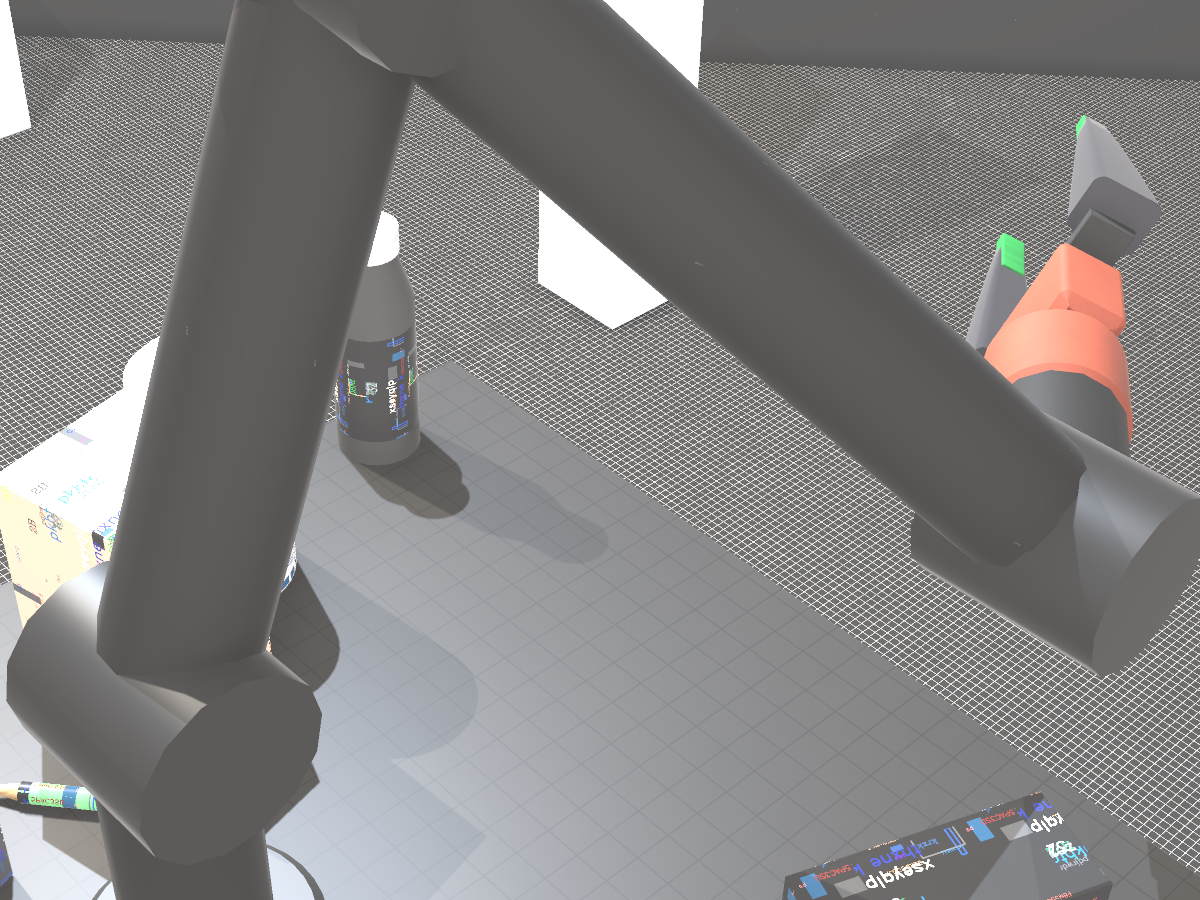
The depth of the bottle at (x=380, y=362) is 0.915 m.
The depth of the spot at (x=667, y=135) is 0.540 m.
The depth of the spot at (x=452, y=143) is 3.054 m.
The depth of the spot at (x=71, y=411) is 2.472 m.
